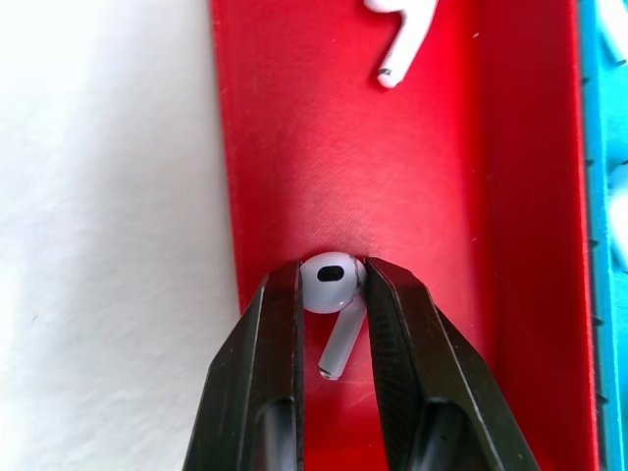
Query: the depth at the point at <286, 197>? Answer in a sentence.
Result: It's roughly 104 millimetres from the lens.
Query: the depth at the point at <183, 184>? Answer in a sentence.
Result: It's roughly 104 millimetres from the lens.
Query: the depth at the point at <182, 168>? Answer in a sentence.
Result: It's roughly 104 millimetres from the lens.
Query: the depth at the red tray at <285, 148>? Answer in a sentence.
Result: It's roughly 103 millimetres from the lens.
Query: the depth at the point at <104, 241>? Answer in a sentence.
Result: It's roughly 104 millimetres from the lens.
